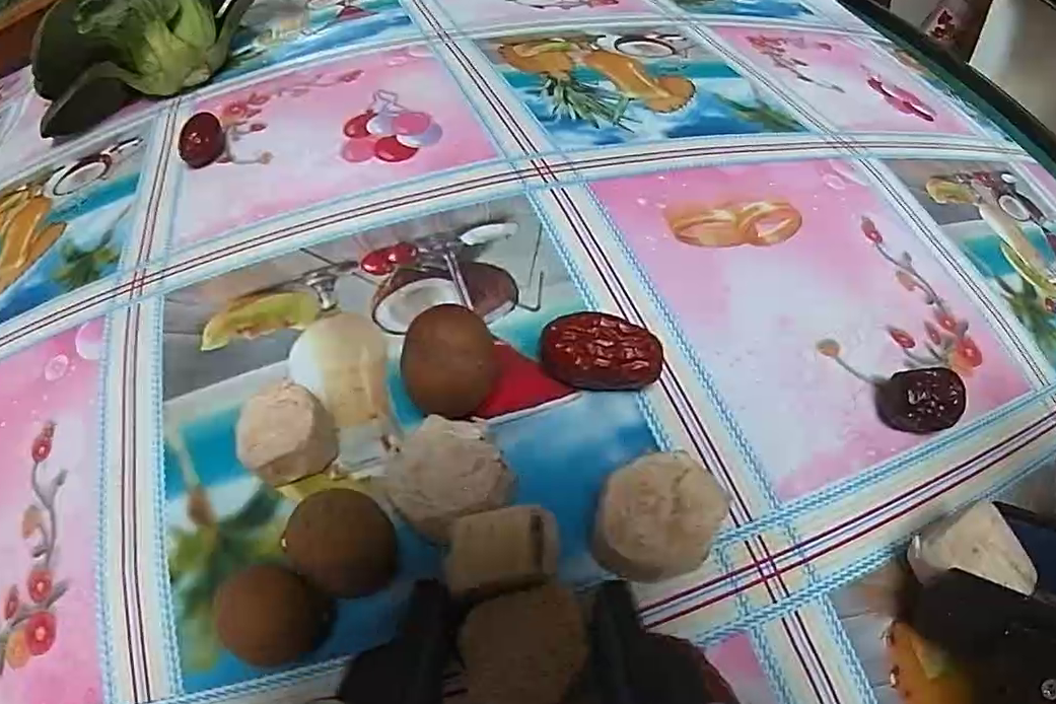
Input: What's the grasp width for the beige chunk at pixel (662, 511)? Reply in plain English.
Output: 2.5 centimeters wide.
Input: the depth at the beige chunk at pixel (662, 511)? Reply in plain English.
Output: I'd estimate 12.2 centimeters.
